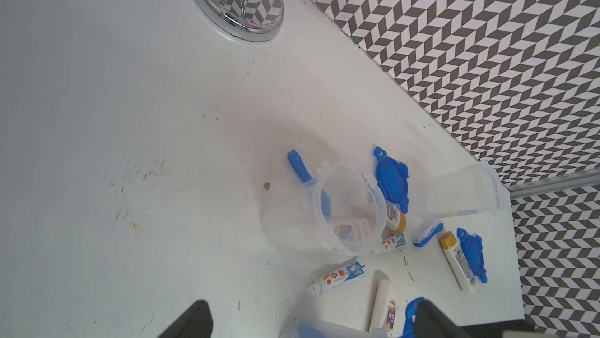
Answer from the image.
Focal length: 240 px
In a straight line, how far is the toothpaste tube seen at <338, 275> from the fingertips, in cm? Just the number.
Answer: 27
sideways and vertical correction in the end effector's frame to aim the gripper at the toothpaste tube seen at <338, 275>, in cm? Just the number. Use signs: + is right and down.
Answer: (5, 19)
